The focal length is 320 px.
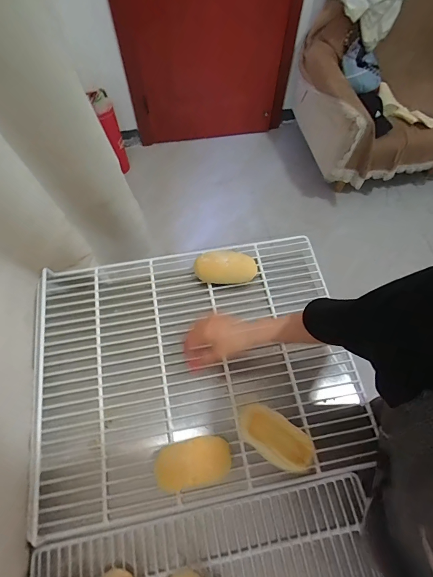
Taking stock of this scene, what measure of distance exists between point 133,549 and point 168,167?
170.1 cm

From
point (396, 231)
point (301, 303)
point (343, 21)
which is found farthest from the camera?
point (396, 231)

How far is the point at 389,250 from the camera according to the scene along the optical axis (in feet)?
5.762

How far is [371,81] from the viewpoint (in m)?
1.344

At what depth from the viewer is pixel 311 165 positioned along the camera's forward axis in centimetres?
168.8

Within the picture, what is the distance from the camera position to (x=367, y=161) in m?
1.425

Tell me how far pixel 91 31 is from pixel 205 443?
1.569 metres

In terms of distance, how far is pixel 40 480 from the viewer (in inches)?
20.97

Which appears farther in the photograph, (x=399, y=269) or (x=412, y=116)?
(x=399, y=269)

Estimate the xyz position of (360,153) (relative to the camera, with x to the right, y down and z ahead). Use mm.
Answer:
(615, -574, 1381)

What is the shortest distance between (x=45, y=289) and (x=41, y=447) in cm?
29.6

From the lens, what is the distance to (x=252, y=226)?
1.801 m

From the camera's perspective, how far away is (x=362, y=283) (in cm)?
183.7

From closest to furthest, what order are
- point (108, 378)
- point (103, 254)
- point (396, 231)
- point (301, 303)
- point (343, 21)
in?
point (108, 378) < point (301, 303) < point (103, 254) < point (343, 21) < point (396, 231)

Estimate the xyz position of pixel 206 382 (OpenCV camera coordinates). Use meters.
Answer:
(-0.020, 0.178, 0.612)

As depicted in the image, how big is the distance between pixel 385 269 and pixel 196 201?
112.0 cm

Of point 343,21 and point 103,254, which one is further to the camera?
point 343,21

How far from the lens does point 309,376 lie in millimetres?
620

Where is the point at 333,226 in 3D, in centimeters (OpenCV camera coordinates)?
(62.3, -33.1, 172.8)

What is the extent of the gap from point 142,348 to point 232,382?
0.619 feet

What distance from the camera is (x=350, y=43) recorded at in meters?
1.267

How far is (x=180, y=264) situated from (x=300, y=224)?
118.6 centimetres

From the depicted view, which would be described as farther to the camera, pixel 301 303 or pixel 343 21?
pixel 343 21
